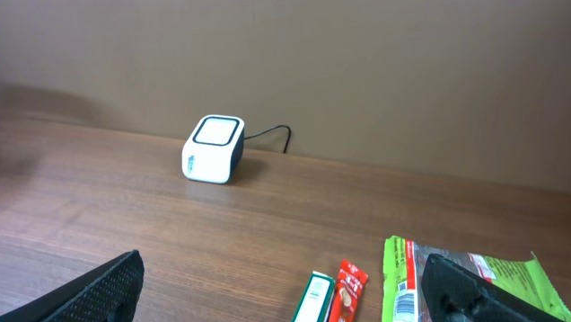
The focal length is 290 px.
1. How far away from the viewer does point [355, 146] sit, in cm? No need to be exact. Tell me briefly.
62 centimeters or so.
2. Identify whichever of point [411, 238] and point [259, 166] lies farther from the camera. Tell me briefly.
Looks like point [259, 166].
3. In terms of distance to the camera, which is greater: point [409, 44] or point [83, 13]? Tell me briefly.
Probably point [83, 13].
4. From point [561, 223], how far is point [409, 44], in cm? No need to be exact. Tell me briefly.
They're about 38 centimeters apart.
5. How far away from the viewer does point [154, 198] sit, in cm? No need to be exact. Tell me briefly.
About 46 centimeters from the camera.
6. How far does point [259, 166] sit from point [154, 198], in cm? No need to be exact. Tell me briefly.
Roughly 20 centimeters in a straight line.
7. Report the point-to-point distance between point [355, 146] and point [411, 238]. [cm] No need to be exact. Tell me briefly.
About 25 centimeters apart.
